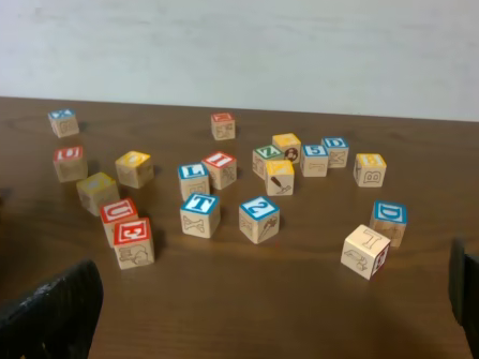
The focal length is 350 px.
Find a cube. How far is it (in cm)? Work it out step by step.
Location: (200, 209)
Edge pixels: (200, 194), (200, 237)
Apparent span = 237 - 194 = 43 px
Physical span: about 4.2 cm
Distance from the camera = focal length * physical span / apparent span = 350 * 4.2 / 43 = 34.2 cm
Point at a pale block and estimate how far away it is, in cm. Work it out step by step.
Location: (133, 164)
Edge pixels: (131, 151), (138, 188)
Apparent span = sqrt((138 - 131)^2 + (188 - 151)^2) = 38 px
Physical span: about 4.5 cm
Distance from the camera = focal length * physical span / apparent span = 350 * 4.5 / 38 = 41.4 cm
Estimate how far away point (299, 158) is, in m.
0.449
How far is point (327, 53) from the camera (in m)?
0.570
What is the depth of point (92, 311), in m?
0.089
